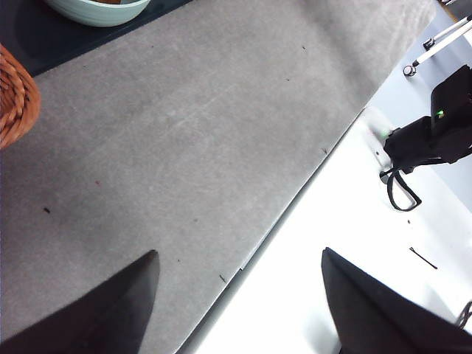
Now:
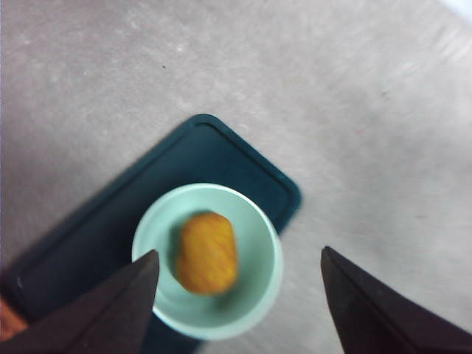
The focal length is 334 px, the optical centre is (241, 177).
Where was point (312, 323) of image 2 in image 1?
[191, 81]
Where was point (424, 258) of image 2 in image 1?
[300, 74]
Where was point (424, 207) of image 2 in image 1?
[309, 42]
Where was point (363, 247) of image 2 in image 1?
[250, 48]
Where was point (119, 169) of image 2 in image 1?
out of view
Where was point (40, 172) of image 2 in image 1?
out of view
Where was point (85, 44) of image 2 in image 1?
out of view
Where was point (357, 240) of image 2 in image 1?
[245, 41]
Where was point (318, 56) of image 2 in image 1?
out of view
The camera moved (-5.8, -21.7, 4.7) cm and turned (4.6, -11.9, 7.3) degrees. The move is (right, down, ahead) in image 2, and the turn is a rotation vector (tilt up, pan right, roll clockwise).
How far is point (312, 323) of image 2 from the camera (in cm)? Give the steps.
Same point in image 1: (191, 81)
Lens distortion: small
Without the rotation = (191, 81) rotated by (-4.6, 11.9, -7.3) degrees = (251, 113)
Parallax in y = 113 - 323 = -210 px
Pixels from centre = 113 - 177 = -64 px
Depth = (focal length * move down - pixels from centre * move ahead) / parallax = (334 * (-21.7) - (-64) * 4.7) / (-210) = (-7247.8 - (-300.8)) / (-210) = -6947 / (-210) = 33.1 cm
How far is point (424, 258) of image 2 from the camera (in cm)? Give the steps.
Same point in image 1: (300, 74)
Lens distortion: small
Without the rotation = (300, 74) rotated by (-4.6, 11.9, -7.3) degrees = (360, 87)
Parallax in y = 87 - 258 = -171 px
Pixels from centre = 87 - 177 = -90 px
Depth = (focal length * move down - pixels from centre * move ahead) / parallax = (334 * (-21.7) - (-90) * 4.7) / (-171) = (-7247.8 - (-423)) / (-171) = -6824.8 / (-171) = 39.9 cm
